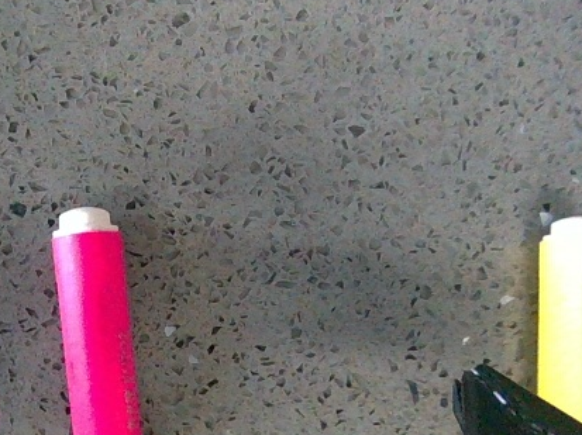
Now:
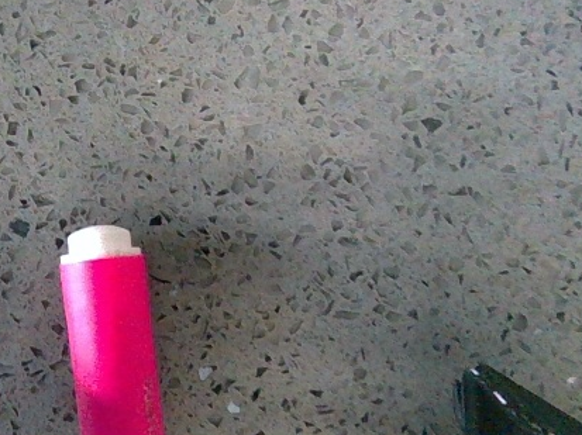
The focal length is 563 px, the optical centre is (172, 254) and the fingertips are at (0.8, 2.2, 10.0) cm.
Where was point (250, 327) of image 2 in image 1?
[207, 294]
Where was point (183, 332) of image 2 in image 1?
[152, 297]
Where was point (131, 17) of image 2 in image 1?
[113, 38]
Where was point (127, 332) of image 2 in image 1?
[106, 296]
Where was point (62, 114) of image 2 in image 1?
[55, 116]
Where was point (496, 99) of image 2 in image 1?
[409, 111]
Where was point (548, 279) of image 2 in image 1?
[448, 257]
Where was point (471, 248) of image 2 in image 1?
[387, 231]
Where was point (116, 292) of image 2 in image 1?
[97, 261]
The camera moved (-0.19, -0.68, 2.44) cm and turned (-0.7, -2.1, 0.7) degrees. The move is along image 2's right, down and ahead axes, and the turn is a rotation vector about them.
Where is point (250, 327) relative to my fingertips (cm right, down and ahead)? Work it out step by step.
In image 1: (207, 294)
Lens distortion: small
With the camera's turn undone = (207, 294) rotated by (0.7, 2.1, -0.7) degrees = (228, 287)
Parallax in y = 287 - 327 = -40 px
Pixels from centre = 287 - 254 = 33 px
Depth = (focal length * move down - pixels from centre * move ahead) / parallax = (563 * (-0.68) - 33 * 2.44) / (-40) = (-382.84 - 80.52) / (-40) = -463.36 / (-40) = 11.6 cm
Right of the camera = (x - centre x) * depth / focal length = (250 - 172) * 11.6 / 563 = 1.6 cm
Down from the camera = (y - centre y) * depth / focal length = (327 - 254) * 11.6 / 563 = 1.5 cm
From the fingertips = (right, down, depth) - fingertips = (1.6, 1.5, 11.6) - (0.8, 2.2, 10.0) = (0.8, -0.7, 1.6) cm
Between the fingers? no
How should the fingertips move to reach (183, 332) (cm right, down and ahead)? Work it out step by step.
In image 1: (152, 297)
Lens distortion: small
With the camera's turn undone = (152, 297) rotated by (0.7, 2.1, -0.7) degrees = (173, 290)
Parallax in y = 290 - 332 = -42 px
Pixels from centre = 290 - 254 = 36 px
Depth = (focal length * move down - pixels from centre * move ahead) / parallax = (563 * (-0.68) - 36 * 2.44) / (-42) = (-382.84 - 87.84) / (-42) = -470.68 / (-42) = 11.2 cm
Right of the camera = (x - centre x) * depth / focal length = (183 - 172) * 11.2 / 563 = 0.2 cm
Down from the camera = (y - centre y) * depth / focal length = (332 - 254) * 11.2 / 563 = 1.6 cm
From the fingertips = (right, down, depth) - fingertips = (0.2, 1.6, 11.2) - (0.8, 2.2, 10.0) = (-0.6, -0.6, 1.2) cm
Between the fingers? maybe
